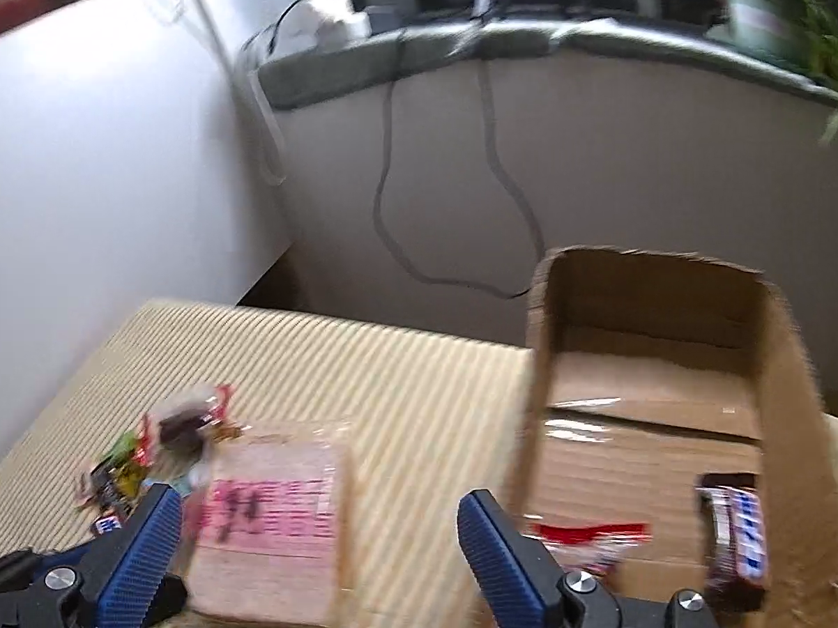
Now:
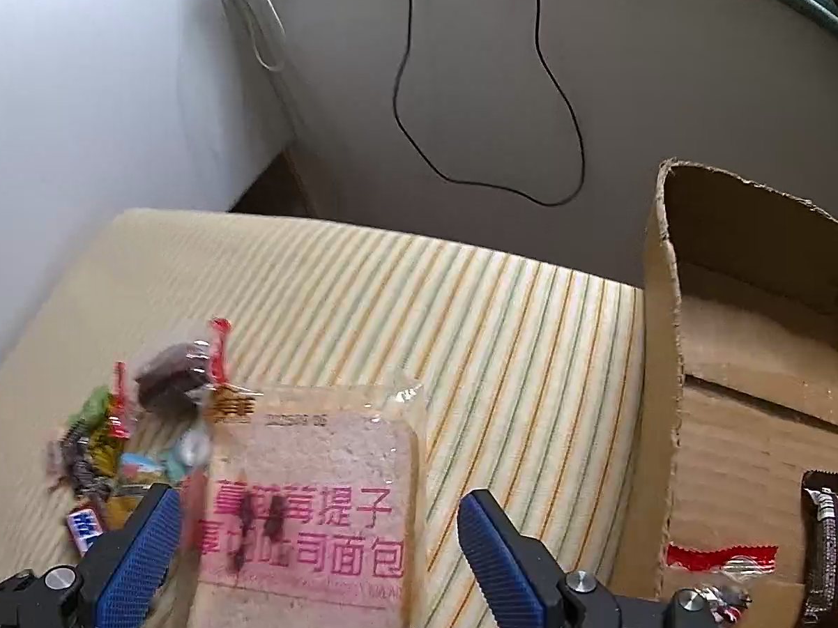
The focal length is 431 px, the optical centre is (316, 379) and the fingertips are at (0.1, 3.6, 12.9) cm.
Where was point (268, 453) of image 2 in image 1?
[249, 463]
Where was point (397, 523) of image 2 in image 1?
[332, 502]
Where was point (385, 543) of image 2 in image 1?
[323, 514]
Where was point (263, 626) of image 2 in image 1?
[238, 579]
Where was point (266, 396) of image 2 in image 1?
[252, 428]
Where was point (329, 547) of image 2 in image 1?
[286, 519]
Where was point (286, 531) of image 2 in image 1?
[258, 511]
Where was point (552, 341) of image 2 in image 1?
[468, 396]
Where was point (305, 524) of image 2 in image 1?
[271, 505]
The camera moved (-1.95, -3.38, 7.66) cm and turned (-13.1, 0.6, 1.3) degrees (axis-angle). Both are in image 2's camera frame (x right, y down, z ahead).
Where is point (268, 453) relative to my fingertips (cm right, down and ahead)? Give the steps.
In image 1: (249, 463)
Lens distortion: small
With the camera's turn undone = (249, 463) rotated by (13.1, -0.6, -1.3) degrees = (246, 365)
Parallax in y = 365 - 453 = -88 px
Pixels from centre = 365 - 379 = -14 px
Depth = (focal length * move down - pixels from centre * move ahead) / parallax = (431 * (-3.38) - (-14) * 7.66) / (-88) = (-1456.78 - (-107.24)) / (-88) = -1349.54 / (-88) = 15.3 cm
Right of the camera = (x - centre x) * depth / focal length = (268 - 316) * 15.3 / 431 = -1.7 cm
Down from the camera = (y - centre y) * depth / focal length = (453 - 379) * 15.3 / 431 = 2.6 cm
Offset = (right, down, depth) - fingertips = (-1.7, 2.6, 15.3) - (0.1, 3.6, 12.9) = (-1.8, -1.0, 2.4) cm
Between the fingers? no
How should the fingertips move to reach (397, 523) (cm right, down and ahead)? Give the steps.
In image 1: (332, 502)
Lens distortion: small
With the camera's turn undone = (332, 502) rotated by (13.1, -0.6, -1.3) degrees = (329, 400)
Parallax in y = 400 - 523 = -123 px
Pixels from centre = 400 - 379 = 21 px
Depth = (focal length * move down - pixels from centre * move ahead) / parallax = (431 * (-3.38) - 21 * 7.66) / (-123) = (-1456.78 - 160.86) / (-123) = -1617.64 / (-123) = 13.2 cm
Right of the camera ~ 2.6 cm
Down from the camera ~ 4.7 cm
Offset = (right, down, depth) - fingertips = (2.6, 4.7, 13.2) - (0.1, 3.6, 12.9) = (2.5, 1.1, 0.3) cm
Between the fingers? maybe
